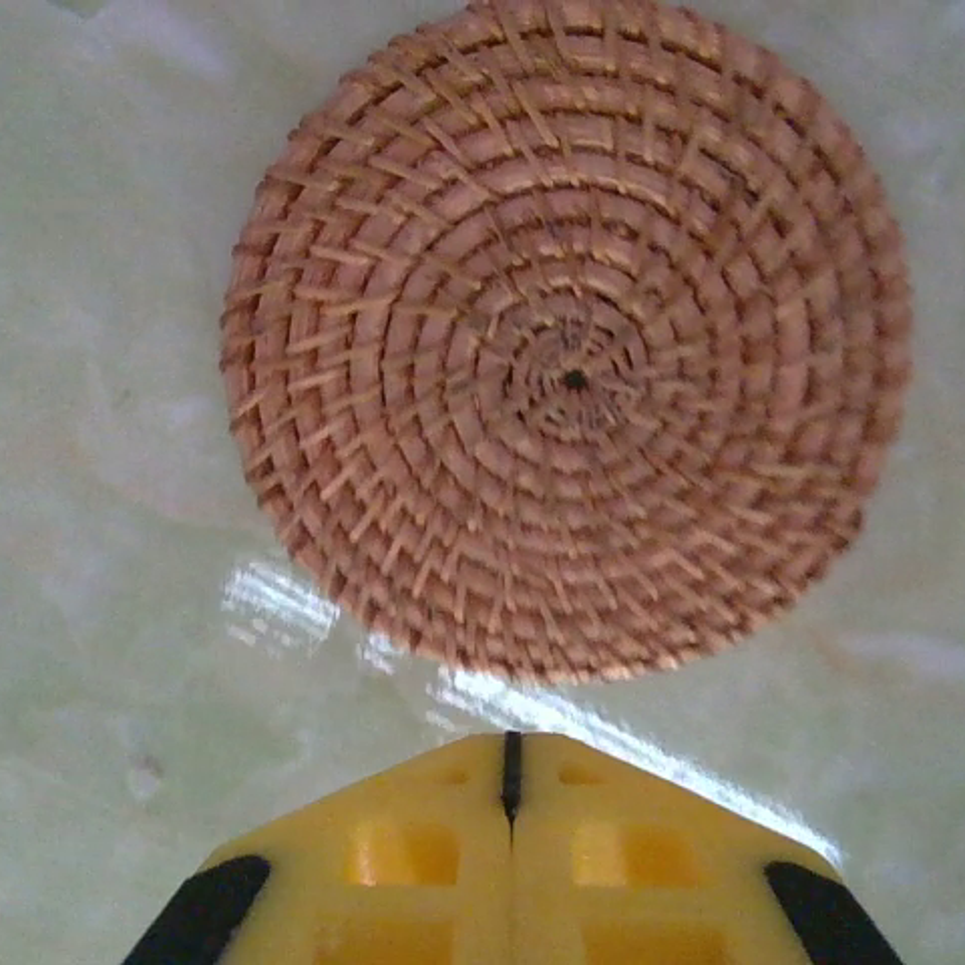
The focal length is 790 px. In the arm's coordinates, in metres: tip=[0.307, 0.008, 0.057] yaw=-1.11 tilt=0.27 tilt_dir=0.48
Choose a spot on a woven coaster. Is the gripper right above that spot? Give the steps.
Woven coaster: at (563, 342)
Spot straight below the gripper: (516, 597)
Gap right in the picture ≈ 0.007 m
Gap up in the picture ≈ 0.043 m
Picture right, in the arm's axes = (cos(yaw), sin(yaw)) = (cos(-1.11), sin(-1.11)) = (0.445, -0.896)
Picture up, in the arm's axes = (-sin(yaw), cos(yaw)) = (0.896, 0.445)
Move = gap right × picture right + gap up × picture up = 0.007 × (0.445, -0.896) + 0.043 × (0.896, 0.445) = (0.042, 0.013) m
Goal = tip + move = (0.307, 0.008) + (0.042, 0.013) = (0.349, 0.021) m
Length of the move = √(0.042² + 0.013²) = 0.044 m
Lined up (within 0.02 m)? 0.044 ≥ 0.02, so no
